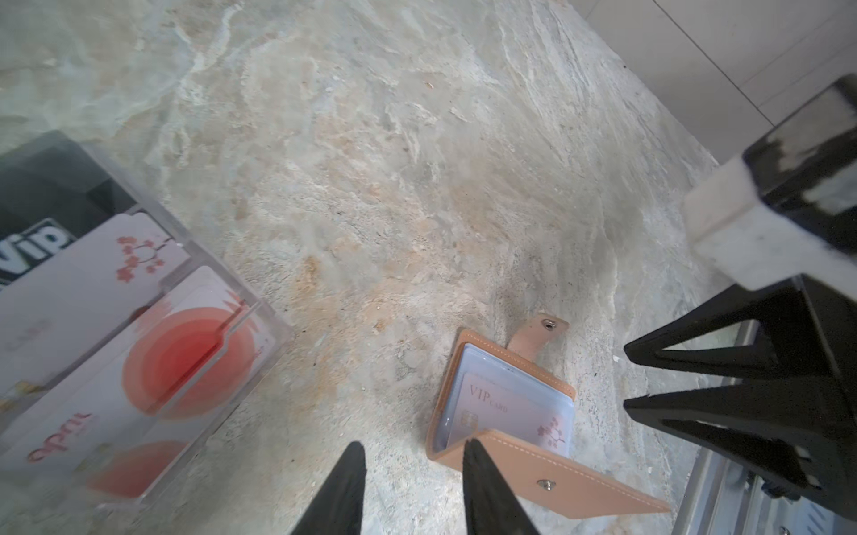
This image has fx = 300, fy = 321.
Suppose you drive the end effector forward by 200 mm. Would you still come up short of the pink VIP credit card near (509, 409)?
no
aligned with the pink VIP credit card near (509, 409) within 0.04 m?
no
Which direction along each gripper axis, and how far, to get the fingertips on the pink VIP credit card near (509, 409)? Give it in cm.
right by 6; down by 8; forward by 8
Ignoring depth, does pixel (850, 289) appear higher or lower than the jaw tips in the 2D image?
higher
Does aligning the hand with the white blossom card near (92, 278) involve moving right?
no
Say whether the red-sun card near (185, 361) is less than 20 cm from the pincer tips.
yes
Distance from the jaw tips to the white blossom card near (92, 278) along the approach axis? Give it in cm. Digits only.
5
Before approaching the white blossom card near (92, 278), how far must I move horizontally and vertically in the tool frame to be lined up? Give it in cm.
left by 13; up by 3
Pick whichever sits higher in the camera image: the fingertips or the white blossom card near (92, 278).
the white blossom card near (92, 278)
